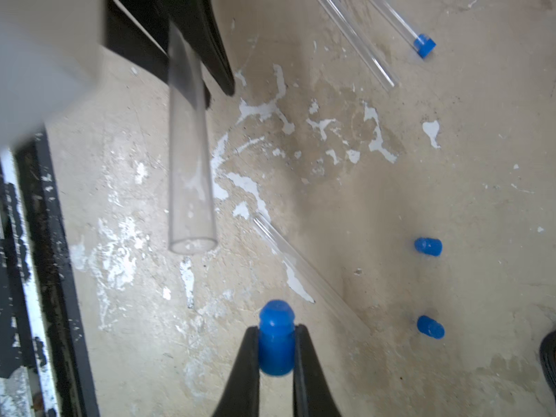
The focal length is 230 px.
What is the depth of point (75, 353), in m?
0.21
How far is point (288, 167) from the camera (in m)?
0.24
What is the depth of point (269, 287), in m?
0.22
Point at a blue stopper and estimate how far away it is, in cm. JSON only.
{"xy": [277, 349], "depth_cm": 8.4}
